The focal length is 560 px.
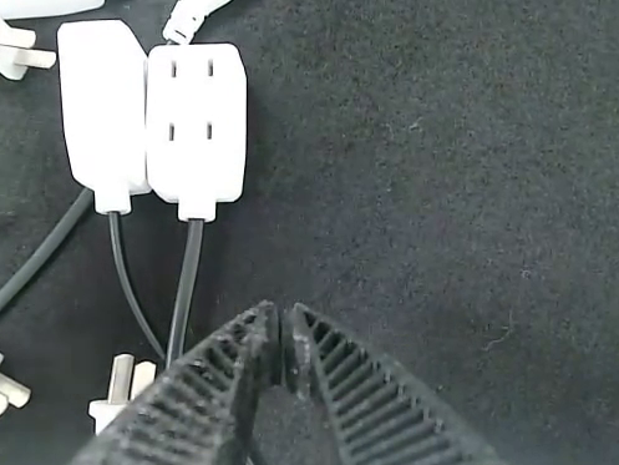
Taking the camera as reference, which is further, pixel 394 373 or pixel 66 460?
pixel 66 460

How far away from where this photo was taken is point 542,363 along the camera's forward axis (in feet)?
0.578

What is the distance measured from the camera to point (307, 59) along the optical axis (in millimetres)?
204

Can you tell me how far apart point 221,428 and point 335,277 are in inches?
3.86

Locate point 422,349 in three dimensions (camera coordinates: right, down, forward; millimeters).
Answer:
(36, 37, 179)

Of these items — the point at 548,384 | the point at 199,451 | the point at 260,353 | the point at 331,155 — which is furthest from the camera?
the point at 331,155

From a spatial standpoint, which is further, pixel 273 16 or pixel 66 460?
pixel 273 16

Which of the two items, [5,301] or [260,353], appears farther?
[5,301]

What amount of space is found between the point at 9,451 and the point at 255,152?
12.4 cm

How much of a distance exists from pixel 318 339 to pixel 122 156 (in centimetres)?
9.0

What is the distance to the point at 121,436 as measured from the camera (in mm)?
90

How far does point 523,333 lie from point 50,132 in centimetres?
17.4

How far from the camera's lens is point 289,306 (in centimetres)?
18.4

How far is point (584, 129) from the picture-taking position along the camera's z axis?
0.633 ft

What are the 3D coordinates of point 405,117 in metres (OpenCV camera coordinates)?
(0.033, -0.040, 0.197)

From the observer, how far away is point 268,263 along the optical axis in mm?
188

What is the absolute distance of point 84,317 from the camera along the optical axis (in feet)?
0.615

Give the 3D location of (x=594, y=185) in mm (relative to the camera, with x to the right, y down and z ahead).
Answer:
(96, -16, 188)

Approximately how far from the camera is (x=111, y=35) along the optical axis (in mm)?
174

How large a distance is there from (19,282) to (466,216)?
150mm

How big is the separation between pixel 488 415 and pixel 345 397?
92 mm

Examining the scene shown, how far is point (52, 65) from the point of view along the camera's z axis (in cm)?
20.7

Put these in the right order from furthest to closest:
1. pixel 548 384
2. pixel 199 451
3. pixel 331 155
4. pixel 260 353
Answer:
pixel 331 155 → pixel 548 384 → pixel 260 353 → pixel 199 451
